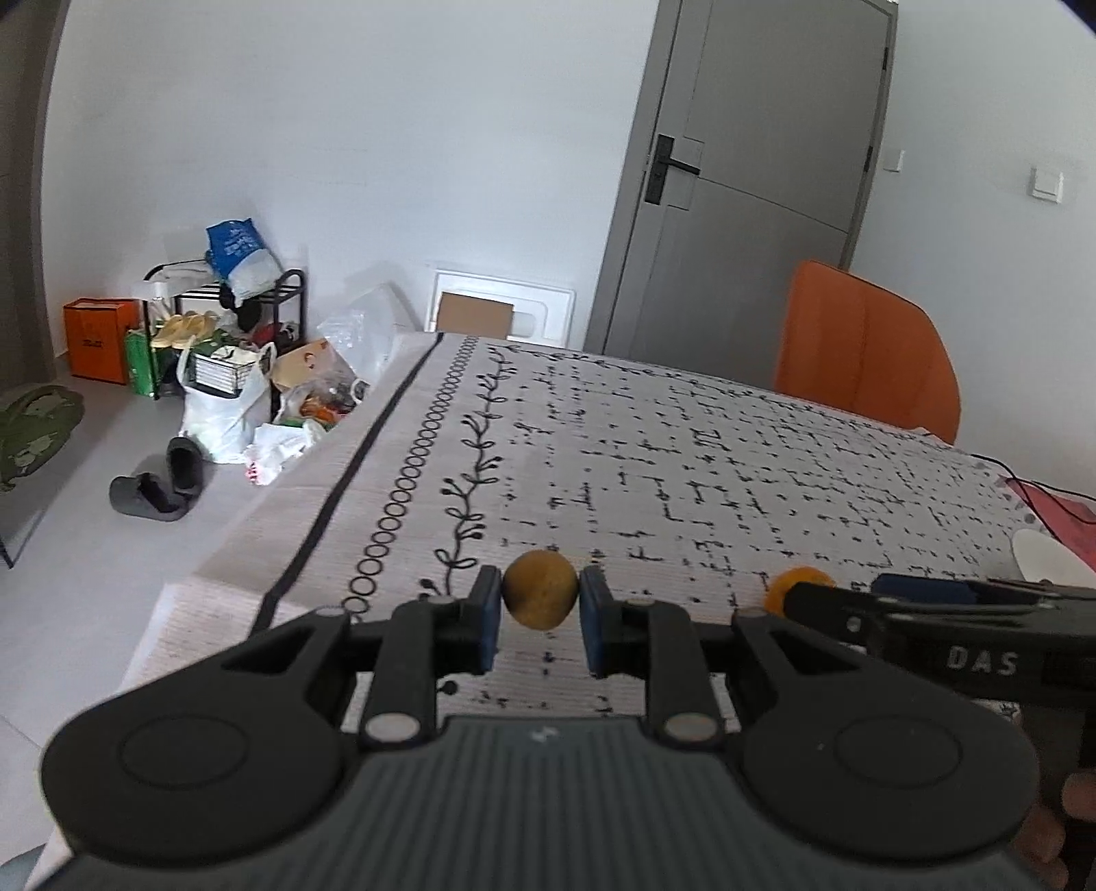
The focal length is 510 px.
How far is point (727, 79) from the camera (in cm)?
122.3
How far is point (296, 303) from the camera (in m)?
1.59
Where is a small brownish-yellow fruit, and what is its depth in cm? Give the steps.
Pixel: (538, 582)
Edge pixels: (540, 550), (540, 630)
Apparent span = 630 - 550 = 80 px
True span ~ 2.2 cm
Depth = focal length * true span / apparent span = 510 * 2.2 / 80 = 14.0 cm
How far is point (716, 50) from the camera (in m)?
1.17
